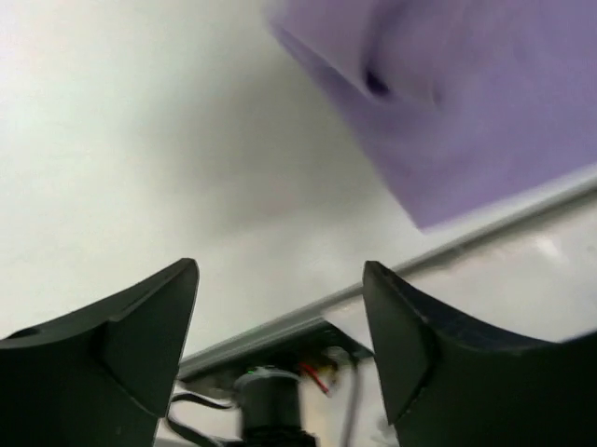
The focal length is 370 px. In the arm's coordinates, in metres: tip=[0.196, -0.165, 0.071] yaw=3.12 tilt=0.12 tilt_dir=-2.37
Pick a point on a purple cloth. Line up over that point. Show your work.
Purple cloth: pixel (467, 97)
Where the gripper would land: (272, 173)
Offset right in the picture ≈ 0.090 m
Offset up in the picture ≈ 0.041 m
Picture right, in the arm's axes = (cos(yaw), sin(yaw)) = (cos(3.12), sin(3.12)) = (-1.000, 0.022)
Picture up, in the arm's axes = (-sin(yaw), cos(yaw)) = (-0.022, -1.000)
Move = offset right × picture right + offset up × picture up = 0.090 × (-1.000, 0.022) + 0.041 × (-0.022, -1.000) = (-0.091, -0.039) m
New position = tip + move = (0.196, -0.165) + (-0.091, -0.039) = (0.105, -0.204) m
Length of the move = √((-0.091)² + (-0.039)²) = 0.099 m
Lined up already (within 0.02 m)? 0.099 ≥ 0.02, so no
